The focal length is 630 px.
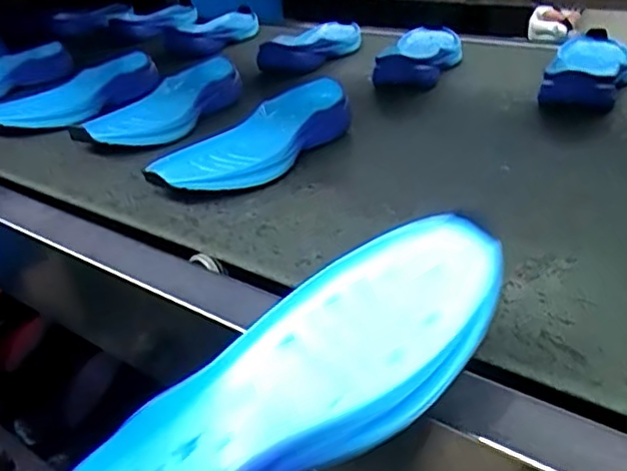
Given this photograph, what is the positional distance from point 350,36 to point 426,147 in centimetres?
48.7

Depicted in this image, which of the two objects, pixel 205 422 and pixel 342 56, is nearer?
pixel 205 422

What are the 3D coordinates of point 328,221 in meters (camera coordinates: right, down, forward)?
(0.012, -0.012, 0.537)

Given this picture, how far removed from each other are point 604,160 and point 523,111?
0.537ft

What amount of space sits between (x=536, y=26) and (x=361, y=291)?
1072 millimetres

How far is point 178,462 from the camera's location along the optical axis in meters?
0.296

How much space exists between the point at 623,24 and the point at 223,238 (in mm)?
1057

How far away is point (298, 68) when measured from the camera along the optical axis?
936 millimetres

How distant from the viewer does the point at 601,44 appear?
89.1 centimetres

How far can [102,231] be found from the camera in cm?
50.3

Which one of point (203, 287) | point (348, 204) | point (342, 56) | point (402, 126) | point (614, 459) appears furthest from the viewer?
point (342, 56)

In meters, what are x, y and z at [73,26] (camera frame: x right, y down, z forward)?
(-0.469, -0.408, 1.229)

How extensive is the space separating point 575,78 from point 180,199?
47.1cm

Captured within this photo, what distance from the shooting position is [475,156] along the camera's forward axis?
2.052 feet

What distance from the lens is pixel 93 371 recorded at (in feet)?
3.384

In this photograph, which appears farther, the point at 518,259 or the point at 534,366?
the point at 518,259

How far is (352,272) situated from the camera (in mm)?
337

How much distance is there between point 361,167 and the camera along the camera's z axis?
61.1 centimetres

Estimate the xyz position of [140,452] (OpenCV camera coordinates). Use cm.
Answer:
(-8.3, 10.4, 30.1)

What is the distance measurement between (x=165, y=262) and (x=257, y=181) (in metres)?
0.151

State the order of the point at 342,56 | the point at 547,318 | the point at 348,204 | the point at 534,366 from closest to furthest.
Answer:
the point at 534,366, the point at 547,318, the point at 348,204, the point at 342,56

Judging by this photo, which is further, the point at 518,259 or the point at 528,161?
the point at 528,161

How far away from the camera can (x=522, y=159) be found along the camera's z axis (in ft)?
2.010
